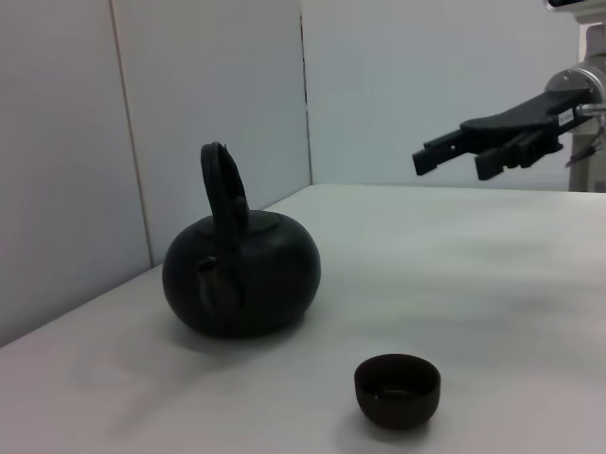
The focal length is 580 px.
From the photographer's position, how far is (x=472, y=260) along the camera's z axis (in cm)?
59.0

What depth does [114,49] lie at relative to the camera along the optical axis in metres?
0.573

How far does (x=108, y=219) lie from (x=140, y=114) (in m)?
0.117

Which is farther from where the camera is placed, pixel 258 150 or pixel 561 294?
pixel 258 150

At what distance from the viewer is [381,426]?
1.120 ft

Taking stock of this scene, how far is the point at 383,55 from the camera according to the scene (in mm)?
858

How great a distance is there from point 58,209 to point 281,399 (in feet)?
0.952

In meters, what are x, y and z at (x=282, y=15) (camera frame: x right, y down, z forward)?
(-0.020, -0.312, 0.844)

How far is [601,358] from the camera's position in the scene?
39.9 cm

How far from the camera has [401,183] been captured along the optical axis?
0.919 m

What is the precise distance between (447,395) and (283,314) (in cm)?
14.0

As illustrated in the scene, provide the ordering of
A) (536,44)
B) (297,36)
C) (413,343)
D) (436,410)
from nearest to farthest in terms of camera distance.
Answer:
(436,410) < (413,343) < (536,44) < (297,36)

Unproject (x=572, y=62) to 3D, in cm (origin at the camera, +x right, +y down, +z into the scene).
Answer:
(35.8, -21.7, 75.6)

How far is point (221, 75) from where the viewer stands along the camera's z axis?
2.383 ft

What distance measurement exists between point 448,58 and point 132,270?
524 mm

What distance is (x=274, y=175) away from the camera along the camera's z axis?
868mm

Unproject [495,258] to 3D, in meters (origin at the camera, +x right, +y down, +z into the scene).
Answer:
(0.202, 0.030, 0.590)

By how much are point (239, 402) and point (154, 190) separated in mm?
326

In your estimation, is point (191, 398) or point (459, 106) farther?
point (459, 106)

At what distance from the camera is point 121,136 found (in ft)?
1.944

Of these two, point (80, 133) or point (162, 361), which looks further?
point (80, 133)

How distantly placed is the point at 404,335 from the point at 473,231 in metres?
0.270

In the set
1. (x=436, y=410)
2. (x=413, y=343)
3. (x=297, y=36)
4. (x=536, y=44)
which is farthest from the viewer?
(x=297, y=36)
